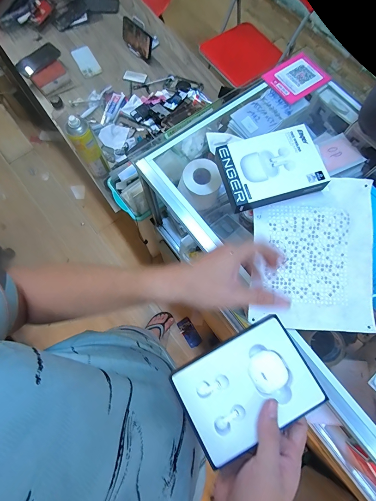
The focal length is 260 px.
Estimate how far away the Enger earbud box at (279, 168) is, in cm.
44.4
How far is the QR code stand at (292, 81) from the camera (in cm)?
57.6
